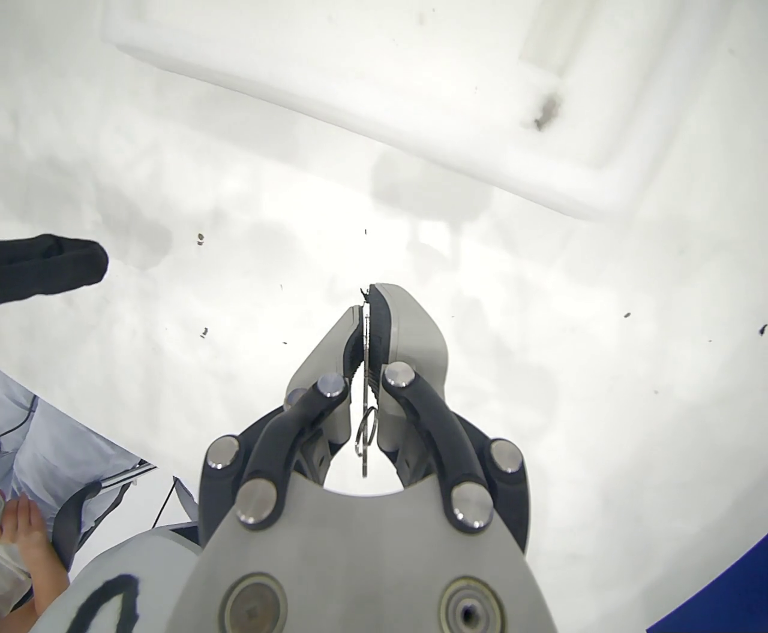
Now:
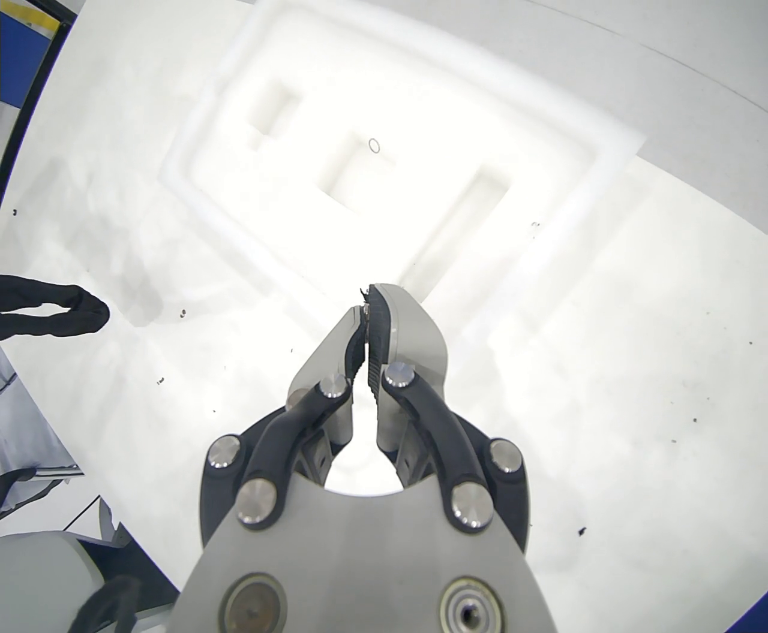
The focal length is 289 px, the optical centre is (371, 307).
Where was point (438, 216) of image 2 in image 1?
out of view
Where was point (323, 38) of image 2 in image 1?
out of view
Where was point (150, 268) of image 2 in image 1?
[135, 195]
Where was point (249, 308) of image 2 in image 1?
[289, 195]
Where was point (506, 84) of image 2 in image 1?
out of view
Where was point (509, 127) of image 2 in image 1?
out of view
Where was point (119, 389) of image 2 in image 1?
[157, 359]
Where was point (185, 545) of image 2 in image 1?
hidden
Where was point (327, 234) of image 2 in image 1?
[395, 9]
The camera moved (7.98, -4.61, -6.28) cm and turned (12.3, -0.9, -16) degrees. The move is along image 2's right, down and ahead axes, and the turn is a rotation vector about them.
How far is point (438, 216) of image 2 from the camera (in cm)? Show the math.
In image 1: out of view, so can't triangulate
Depth by eye ≈ 18.9 cm
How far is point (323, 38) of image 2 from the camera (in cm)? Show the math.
In image 1: out of view, so can't triangulate
Depth by eye ≈ 20.6 cm
